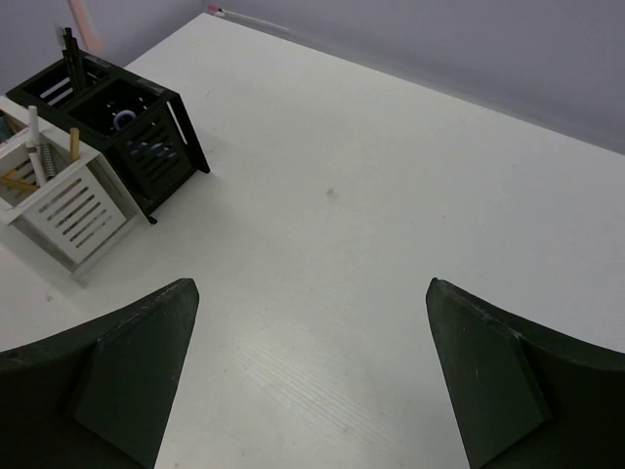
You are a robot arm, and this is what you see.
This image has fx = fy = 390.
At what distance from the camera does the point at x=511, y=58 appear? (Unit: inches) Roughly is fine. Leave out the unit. 21
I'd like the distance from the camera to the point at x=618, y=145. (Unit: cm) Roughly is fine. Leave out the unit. 52
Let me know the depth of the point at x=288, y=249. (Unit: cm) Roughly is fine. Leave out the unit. 45
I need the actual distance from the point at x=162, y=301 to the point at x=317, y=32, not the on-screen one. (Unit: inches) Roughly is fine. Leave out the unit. 28
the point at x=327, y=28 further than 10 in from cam Yes
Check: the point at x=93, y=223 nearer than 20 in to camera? Yes
